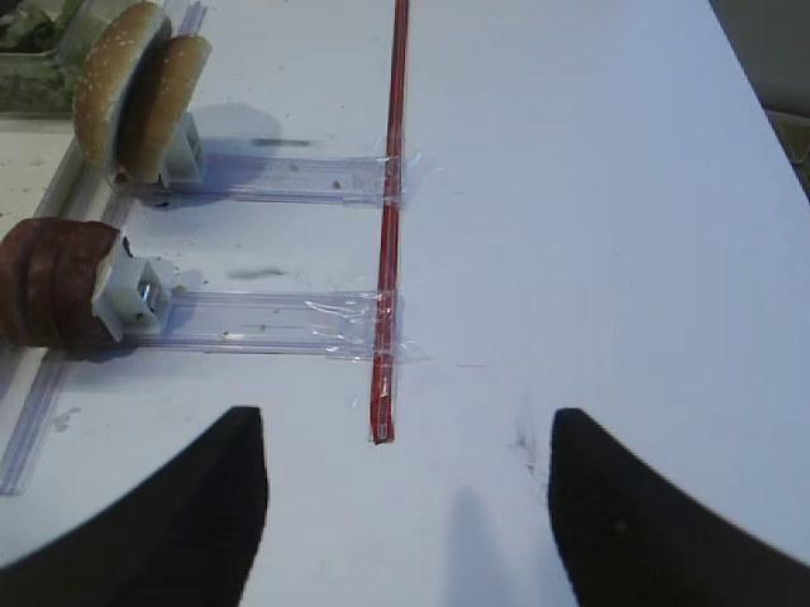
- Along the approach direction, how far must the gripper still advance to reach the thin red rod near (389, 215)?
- 11 in
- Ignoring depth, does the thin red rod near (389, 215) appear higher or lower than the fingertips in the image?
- higher
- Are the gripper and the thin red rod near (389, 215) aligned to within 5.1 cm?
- yes
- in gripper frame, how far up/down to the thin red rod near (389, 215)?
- 1 in down
